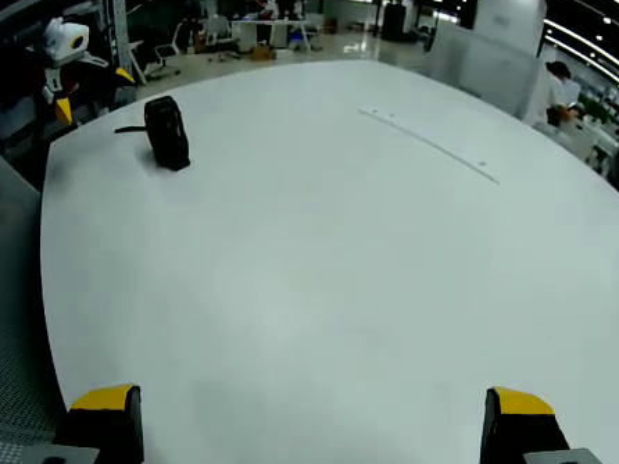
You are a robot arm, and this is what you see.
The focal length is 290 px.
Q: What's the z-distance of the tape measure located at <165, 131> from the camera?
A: 33.6 cm
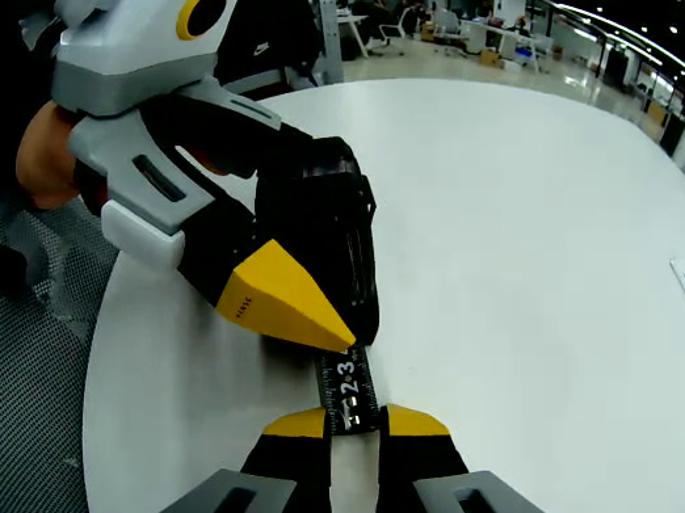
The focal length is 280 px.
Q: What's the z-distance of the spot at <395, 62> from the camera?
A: 273.2 cm
